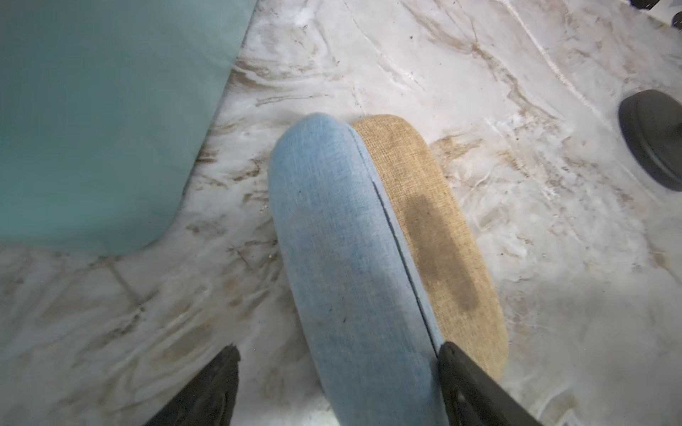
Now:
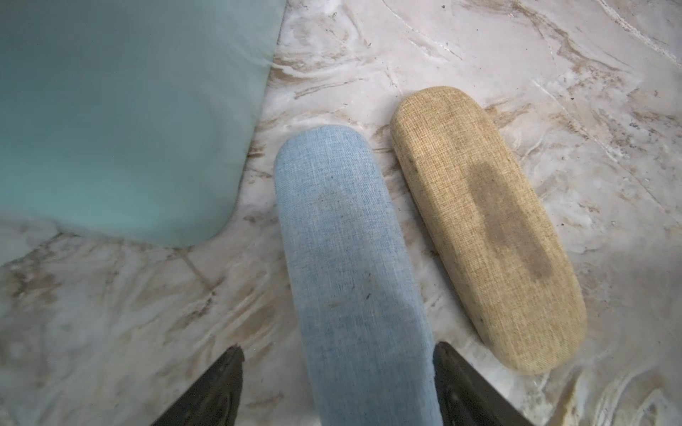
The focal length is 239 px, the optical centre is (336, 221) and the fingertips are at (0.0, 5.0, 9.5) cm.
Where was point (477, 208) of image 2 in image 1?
[411, 241]
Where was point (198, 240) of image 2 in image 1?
[130, 248]
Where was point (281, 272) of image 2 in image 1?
[224, 288]
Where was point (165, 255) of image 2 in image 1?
[87, 263]
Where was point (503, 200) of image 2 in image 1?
[436, 233]
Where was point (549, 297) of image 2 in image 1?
[474, 329]
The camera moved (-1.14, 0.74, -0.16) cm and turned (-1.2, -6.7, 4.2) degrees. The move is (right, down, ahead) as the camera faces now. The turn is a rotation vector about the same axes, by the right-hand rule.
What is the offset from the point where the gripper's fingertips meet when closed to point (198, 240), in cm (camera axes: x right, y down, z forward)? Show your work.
Match in image 1: (130, 248)
Lens distortion: small
Corrected for the turn = (130, 248) rotated by (1.2, 6.7, -4.2) degrees = (177, 254)
Disparity in x = 177 - 198 = -21 px
Pixels from centre = 177 - 336 = -159 px
Depth = (focal length × move right - pixels from centre × move ahead) / disparity = (239 × (-1.14) - (-159) × (-0.16)) / (-21) = (-272.46 - 25.44) / (-21) = -297.9 / (-21) = 14.2 cm
Right of the camera = (x - centre x) × depth / focal length = (198 - 336) × 14.2 / 239 = -8.2 cm
Down from the camera = (y - centre y) × depth / focal length = (240 - 221) × 14.2 / 239 = 1.1 cm
From the fingertips = (right, down, depth) - fingertips = (-8.2, 1.1, 14.2) - (0.0, 5.0, 9.5) = (-8.2, -3.9, 4.7) cm
Would closing now pinch that exact spot? no
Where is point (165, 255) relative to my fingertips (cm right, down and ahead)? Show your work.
Match in image 1: (87, 263)
Lens distortion: small
Corrected for the turn = (87, 263) rotated by (1.2, 6.7, -4.2) degrees = (143, 269)
Disparity in x = 143 - 165 = -22 px
Pixels from centre = 143 - 336 = -193 px
Depth = (focal length × move right - pixels from centre × move ahead) / disparity = (239 × (-1.14) - (-193) × (-0.16)) / (-22) = (-272.46 - 30.88) / (-22) = -303.34 / (-22) = 13.8 cm
Right of the camera ≈ -9.9 cm
Down from the camera ≈ 1.8 cm
From the fingertips = (right, down, depth) - fingertips = (-9.9, 1.8, 13.8) - (0.0, 5.0, 9.5) = (-9.9, -3.2, 4.3) cm
Would closing now pinch that exact spot? no
